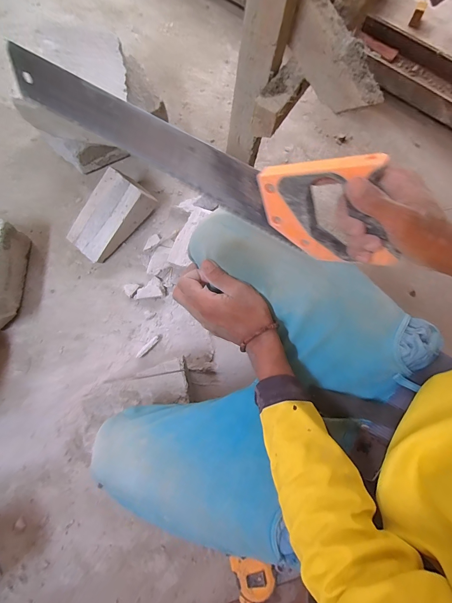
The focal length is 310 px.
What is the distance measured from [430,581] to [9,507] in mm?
740

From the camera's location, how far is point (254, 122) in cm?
46.4

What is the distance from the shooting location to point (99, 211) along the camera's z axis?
697 millimetres

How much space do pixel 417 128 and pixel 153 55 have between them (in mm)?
766

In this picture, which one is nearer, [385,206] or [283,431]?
[385,206]

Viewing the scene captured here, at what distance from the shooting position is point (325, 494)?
281 millimetres

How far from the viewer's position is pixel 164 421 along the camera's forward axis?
445 mm

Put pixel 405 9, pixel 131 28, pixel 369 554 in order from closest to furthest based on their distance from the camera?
pixel 369 554 < pixel 405 9 < pixel 131 28

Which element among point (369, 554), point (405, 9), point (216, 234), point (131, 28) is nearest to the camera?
point (369, 554)

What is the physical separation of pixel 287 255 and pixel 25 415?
25.53 inches

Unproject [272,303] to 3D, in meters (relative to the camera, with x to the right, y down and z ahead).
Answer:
(0.059, 0.002, 0.387)

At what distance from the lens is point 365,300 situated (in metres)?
0.383

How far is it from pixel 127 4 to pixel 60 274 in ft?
2.809

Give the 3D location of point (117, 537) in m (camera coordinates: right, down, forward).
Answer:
(-0.214, 0.463, 0.605)

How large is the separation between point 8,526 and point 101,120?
30.38 inches

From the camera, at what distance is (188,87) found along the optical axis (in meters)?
0.862

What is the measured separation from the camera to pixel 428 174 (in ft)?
2.662

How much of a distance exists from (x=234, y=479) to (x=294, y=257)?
0.288 meters

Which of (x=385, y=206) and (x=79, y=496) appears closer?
(x=385, y=206)

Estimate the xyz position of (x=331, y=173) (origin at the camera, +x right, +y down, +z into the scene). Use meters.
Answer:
(0.098, -0.119, 0.286)

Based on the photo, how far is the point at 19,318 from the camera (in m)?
0.712

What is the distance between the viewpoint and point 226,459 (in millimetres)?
402
